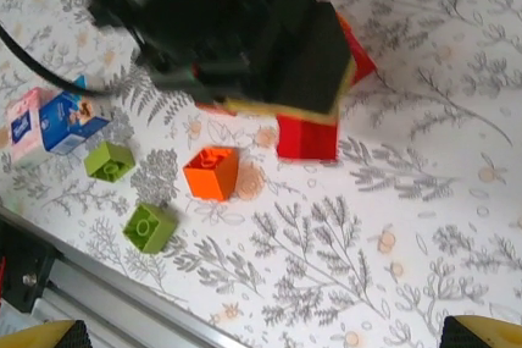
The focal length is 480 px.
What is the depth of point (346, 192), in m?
0.336
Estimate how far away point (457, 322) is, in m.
0.086
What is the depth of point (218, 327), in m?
0.364
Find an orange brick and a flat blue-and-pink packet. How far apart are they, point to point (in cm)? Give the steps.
Orange brick: pixel (211, 171), depth ≈ 36.2 cm
Flat blue-and-pink packet: pixel (56, 122), depth ≈ 47.9 cm
Gap across the image ≈ 17.5 cm
Depth gap = 47.9 − 36.2 = 11.7 cm
Distance = √(gap across the image² + depth gap²) = √(17.5² + 11.7²) = 21.1 cm
